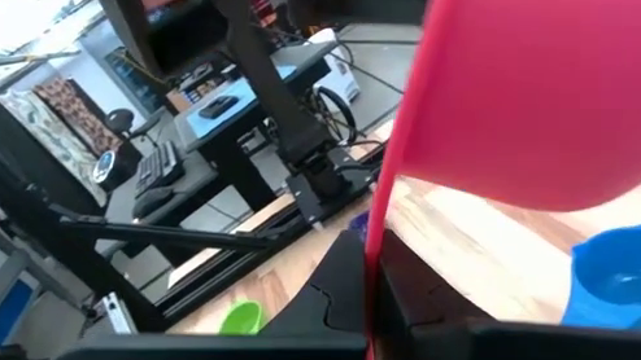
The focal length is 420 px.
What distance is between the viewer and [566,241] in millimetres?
404

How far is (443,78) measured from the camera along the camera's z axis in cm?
7.8

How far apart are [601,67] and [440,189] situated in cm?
52.1

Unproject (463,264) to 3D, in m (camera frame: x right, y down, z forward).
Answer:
(0.153, 0.091, 0.451)

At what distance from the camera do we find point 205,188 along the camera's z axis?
1018 millimetres

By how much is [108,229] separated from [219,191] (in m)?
0.457

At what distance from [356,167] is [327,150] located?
0.177 feet

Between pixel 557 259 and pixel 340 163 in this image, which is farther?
pixel 340 163

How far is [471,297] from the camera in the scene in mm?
413

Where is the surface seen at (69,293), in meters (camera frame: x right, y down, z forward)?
(-1.942, 0.877, 3.212)

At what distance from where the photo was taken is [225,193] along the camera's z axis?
107.7 cm

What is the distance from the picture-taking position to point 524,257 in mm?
416

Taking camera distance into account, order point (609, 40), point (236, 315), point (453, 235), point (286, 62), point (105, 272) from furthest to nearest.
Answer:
point (286, 62)
point (105, 272)
point (236, 315)
point (453, 235)
point (609, 40)

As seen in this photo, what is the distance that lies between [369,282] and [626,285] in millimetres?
348

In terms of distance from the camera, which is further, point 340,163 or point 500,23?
point 340,163

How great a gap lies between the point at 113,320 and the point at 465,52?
26.43 inches

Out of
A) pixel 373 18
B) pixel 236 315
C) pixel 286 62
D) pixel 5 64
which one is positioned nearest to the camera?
pixel 373 18

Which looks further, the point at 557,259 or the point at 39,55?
the point at 39,55

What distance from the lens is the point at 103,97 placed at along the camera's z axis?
438.7 cm

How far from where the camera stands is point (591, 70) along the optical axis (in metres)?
0.073

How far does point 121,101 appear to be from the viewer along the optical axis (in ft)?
14.606

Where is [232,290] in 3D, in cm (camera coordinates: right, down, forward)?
(-13.7, 17.4, 66.0)

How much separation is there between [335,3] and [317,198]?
55.5 centimetres
